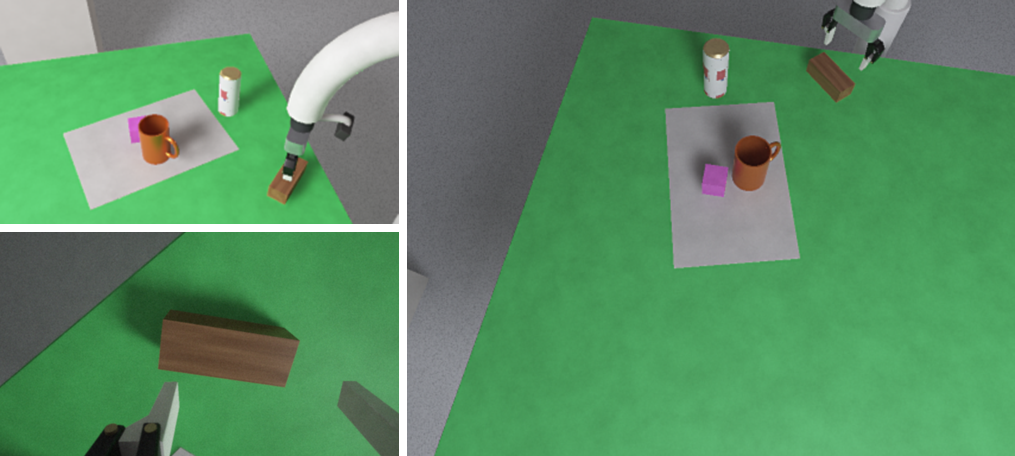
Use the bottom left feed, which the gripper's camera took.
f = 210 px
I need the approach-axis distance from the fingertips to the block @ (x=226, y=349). 5.9 centimeters forward.
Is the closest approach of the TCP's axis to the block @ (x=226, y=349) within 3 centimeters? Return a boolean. true
